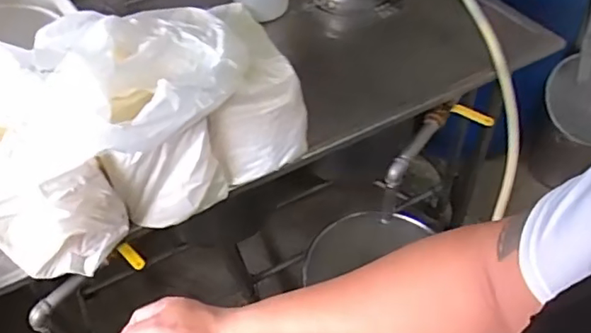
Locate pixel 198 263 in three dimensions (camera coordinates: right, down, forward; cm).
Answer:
(-28.0, 28.0, 158.7)

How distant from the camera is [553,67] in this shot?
1.759 meters

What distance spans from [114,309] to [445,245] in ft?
4.291

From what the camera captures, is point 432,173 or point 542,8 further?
point 432,173

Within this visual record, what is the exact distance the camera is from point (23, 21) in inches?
44.43

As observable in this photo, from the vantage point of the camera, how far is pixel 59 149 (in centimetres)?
71.1

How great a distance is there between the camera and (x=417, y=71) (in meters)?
1.220

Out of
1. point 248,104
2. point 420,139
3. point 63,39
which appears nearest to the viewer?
point 63,39

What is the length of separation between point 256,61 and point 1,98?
0.365 m

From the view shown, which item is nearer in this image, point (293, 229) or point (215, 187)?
point (215, 187)

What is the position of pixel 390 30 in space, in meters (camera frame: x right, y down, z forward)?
(0.217, -0.313, 1.283)

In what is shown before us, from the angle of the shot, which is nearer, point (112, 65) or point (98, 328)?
point (112, 65)

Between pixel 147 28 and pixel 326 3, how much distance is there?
1.947ft

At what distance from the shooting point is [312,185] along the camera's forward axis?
5.457 feet

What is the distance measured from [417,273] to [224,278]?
1.227 meters

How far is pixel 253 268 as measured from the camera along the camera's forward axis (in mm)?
1847

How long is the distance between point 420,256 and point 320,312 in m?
0.100

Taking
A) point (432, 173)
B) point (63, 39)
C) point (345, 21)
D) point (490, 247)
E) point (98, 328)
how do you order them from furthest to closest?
point (432, 173), point (98, 328), point (345, 21), point (63, 39), point (490, 247)

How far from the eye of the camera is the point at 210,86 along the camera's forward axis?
2.428 feet

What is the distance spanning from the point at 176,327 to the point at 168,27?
451 millimetres

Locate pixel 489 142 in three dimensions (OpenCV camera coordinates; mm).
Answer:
(589, -73, 1740)

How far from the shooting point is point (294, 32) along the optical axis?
131.5 centimetres

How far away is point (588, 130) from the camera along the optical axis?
6.059 ft
